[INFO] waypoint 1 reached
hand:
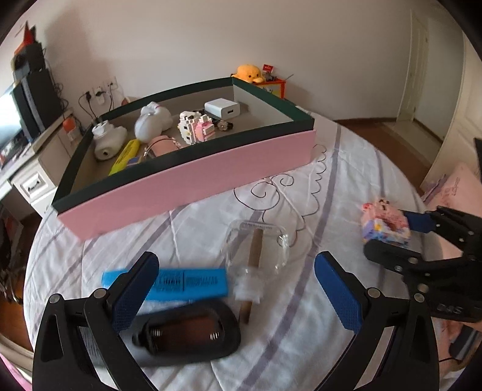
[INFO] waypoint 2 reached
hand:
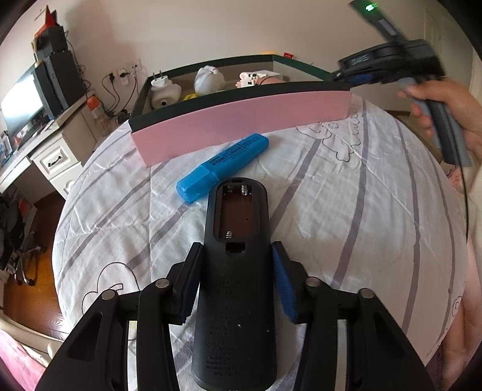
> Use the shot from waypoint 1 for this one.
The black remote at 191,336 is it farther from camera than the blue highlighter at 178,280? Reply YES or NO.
NO.
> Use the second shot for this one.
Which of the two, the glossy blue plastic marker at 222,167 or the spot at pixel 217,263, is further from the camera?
The glossy blue plastic marker at 222,167.
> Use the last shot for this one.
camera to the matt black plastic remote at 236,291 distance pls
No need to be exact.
3 in.
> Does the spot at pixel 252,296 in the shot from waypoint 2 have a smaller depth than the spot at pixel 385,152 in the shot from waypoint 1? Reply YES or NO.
YES.
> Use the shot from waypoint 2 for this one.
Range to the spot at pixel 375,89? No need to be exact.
58 in.
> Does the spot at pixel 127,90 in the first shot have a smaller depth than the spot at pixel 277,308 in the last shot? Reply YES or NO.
NO.
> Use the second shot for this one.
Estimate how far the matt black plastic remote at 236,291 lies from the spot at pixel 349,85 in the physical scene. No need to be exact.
11 in.
